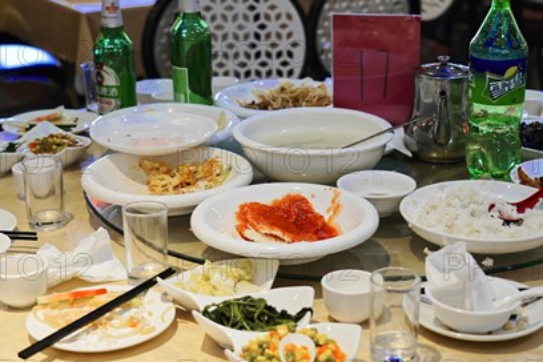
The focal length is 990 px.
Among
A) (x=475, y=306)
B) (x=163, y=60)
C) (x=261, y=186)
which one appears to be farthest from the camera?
(x=163, y=60)

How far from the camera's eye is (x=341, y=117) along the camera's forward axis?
2287mm

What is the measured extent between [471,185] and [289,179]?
38cm

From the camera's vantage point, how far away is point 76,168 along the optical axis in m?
2.42

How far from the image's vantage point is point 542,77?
3377 millimetres

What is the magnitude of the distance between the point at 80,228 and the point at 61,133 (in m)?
0.52

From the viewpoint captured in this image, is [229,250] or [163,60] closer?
[229,250]

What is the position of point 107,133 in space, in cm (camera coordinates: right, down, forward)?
(-35, -10, 214)

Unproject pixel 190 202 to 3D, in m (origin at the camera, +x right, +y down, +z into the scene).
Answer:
(-0.16, 0.04, 1.91)

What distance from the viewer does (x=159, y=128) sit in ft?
7.35

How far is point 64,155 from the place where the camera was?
92.9 inches

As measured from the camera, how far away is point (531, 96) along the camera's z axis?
2.72 m

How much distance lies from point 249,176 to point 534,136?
0.68 metres

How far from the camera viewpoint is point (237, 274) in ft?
5.54

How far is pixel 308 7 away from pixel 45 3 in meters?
1.14

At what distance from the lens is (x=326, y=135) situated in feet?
7.49

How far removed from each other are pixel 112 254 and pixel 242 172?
344 millimetres

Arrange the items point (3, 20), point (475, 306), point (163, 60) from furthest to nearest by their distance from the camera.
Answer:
1. point (3, 20)
2. point (163, 60)
3. point (475, 306)

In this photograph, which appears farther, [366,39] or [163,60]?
[163,60]

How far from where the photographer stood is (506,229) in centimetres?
178

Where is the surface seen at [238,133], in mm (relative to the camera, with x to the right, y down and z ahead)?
(-70, -101, 2125)

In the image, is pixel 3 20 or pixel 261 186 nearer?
pixel 261 186

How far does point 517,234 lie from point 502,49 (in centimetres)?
43
